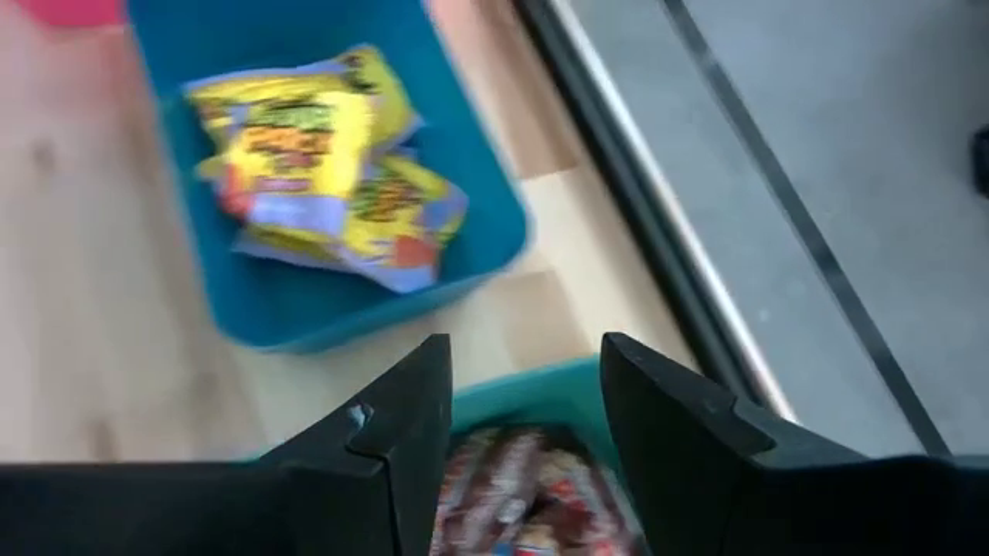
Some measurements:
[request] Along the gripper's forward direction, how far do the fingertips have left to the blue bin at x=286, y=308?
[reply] approximately 4.9in
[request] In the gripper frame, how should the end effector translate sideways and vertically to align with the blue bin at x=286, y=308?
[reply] 4.3in left, then 1.7in down
